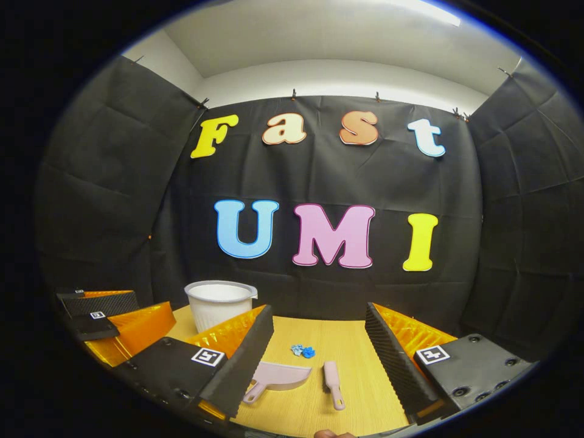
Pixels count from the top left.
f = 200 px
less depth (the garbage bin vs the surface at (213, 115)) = garbage bin
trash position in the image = (305, 352)
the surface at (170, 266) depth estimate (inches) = 35.1
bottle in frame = no
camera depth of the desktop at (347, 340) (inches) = 22.2
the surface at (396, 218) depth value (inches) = 29.8
